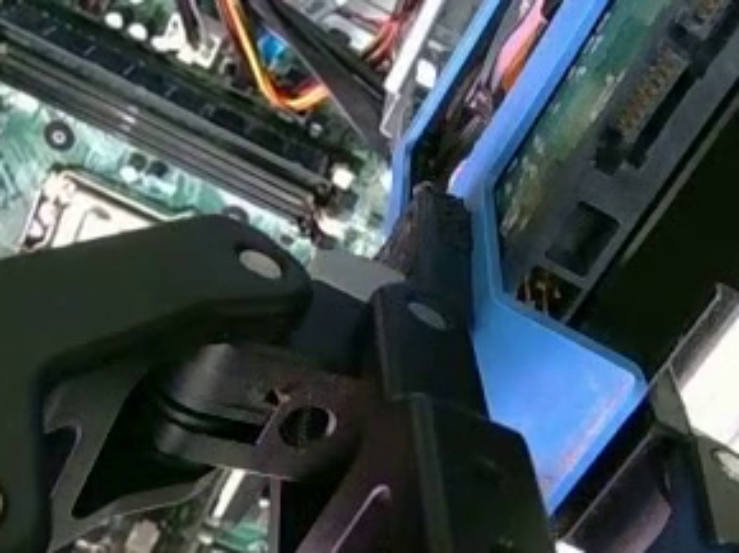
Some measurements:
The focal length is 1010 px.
larger camera distance the spot at [26, 350] or the spot at [1, 131] ... spot at [1, 131]
the spot at [352, 141] depth value (m) ... 0.407
estimated depth of the spot at [291, 187] (m) ... 0.408
point-to-point distance the spot at [225, 159]–the spot at [352, 141] (m) ... 0.050
the spot at [225, 159] or the spot at [727, 238] nearer camera ... spot at [727, 238]
straight-line distance the spot at [513, 154] to the spot at [26, 350] (m) ... 0.091
